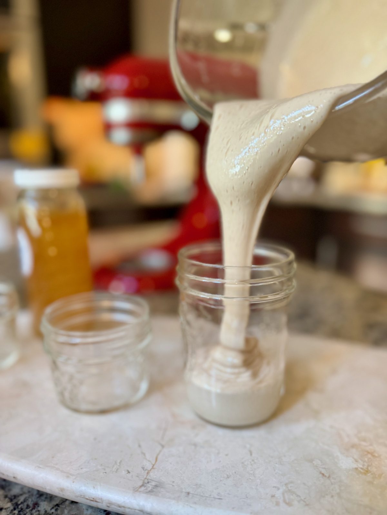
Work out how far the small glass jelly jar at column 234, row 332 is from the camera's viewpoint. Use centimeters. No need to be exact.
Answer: 35 cm
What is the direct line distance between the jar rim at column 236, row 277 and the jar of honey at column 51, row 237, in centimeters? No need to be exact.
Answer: 16 cm
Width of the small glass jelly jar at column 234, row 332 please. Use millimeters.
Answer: 66 mm
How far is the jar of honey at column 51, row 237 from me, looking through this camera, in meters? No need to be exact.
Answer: 0.44 m
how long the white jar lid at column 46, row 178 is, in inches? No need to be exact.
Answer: 2 in
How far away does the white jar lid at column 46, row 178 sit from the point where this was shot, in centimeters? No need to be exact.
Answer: 42 cm
